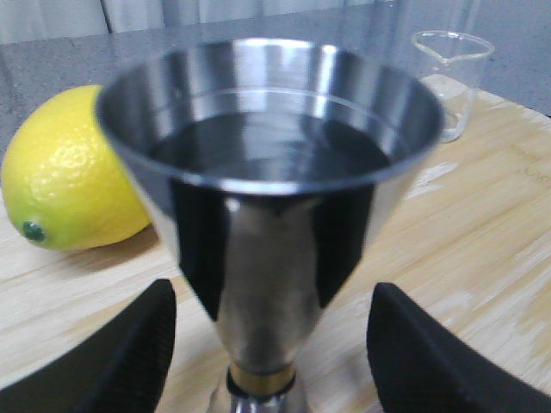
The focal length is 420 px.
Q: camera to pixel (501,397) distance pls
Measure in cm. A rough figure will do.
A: 7 cm
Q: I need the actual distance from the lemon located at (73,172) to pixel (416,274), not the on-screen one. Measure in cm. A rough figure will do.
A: 15 cm
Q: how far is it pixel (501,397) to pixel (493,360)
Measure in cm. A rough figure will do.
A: 11 cm
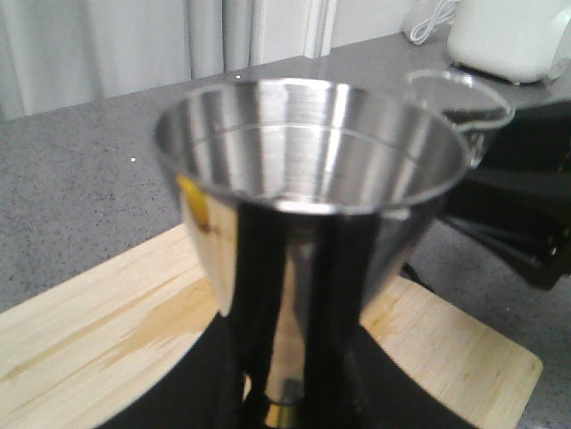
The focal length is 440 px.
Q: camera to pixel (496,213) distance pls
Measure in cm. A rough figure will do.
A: 19 cm
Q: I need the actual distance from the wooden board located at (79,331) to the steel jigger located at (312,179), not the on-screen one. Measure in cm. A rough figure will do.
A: 24 cm
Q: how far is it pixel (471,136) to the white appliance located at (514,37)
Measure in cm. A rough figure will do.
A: 69 cm
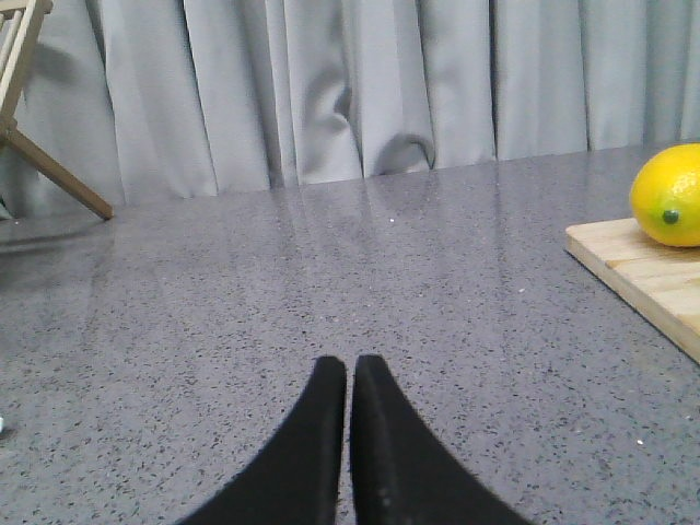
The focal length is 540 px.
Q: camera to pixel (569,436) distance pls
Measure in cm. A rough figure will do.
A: 23 cm
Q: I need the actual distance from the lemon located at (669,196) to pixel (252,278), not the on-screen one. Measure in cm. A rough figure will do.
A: 30 cm
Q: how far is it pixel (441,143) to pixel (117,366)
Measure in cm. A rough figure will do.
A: 52 cm
